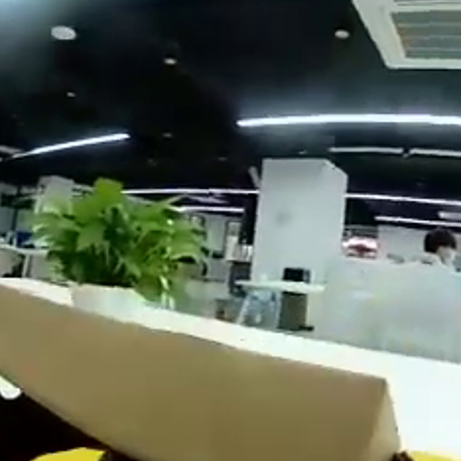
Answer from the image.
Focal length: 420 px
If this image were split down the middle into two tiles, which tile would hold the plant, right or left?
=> Left.
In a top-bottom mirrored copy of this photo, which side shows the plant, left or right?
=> Left.
